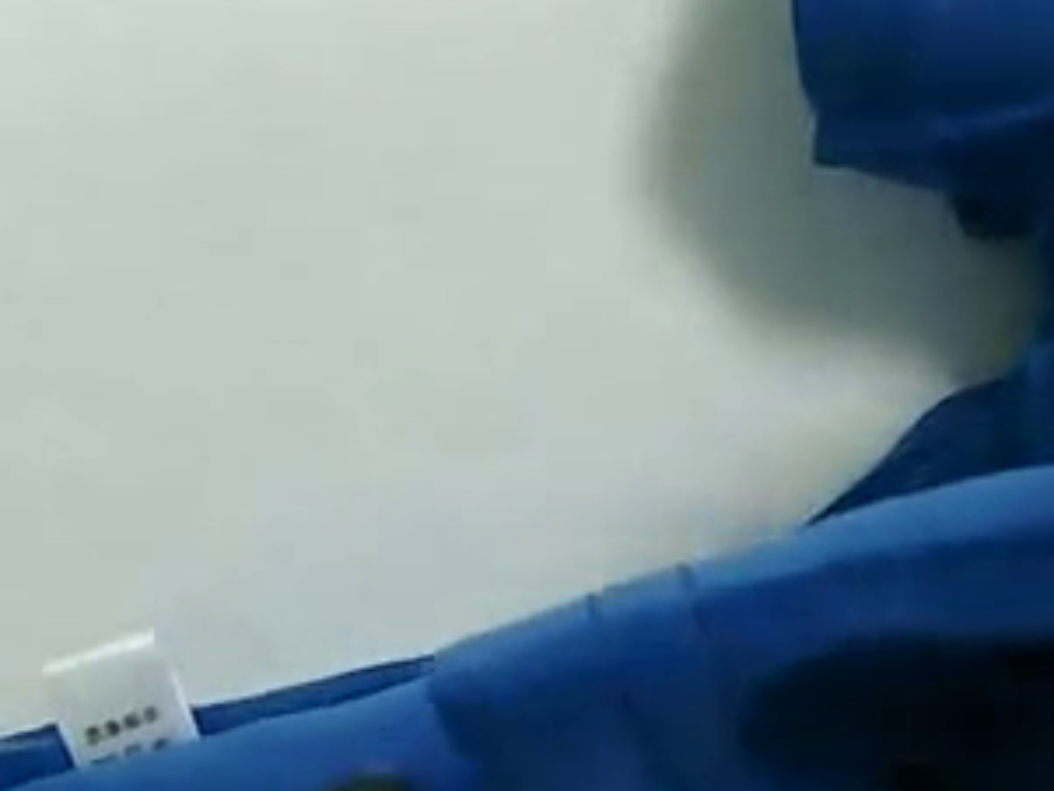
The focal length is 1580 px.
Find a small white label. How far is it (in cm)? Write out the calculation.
Pixel: (120, 694)
Opposite edges: (56, 722), (176, 682)
Apparent size = √((176 - 56)² + (722 - 682)²) = 126 px
Real size ≈ 1.6 cm
Distance = focal length · real size / apparent size = 1580 · 1.6 / 126 = 20.1 cm
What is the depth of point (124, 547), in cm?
20.8
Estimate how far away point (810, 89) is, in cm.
19.3
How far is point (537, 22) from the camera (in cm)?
21.2
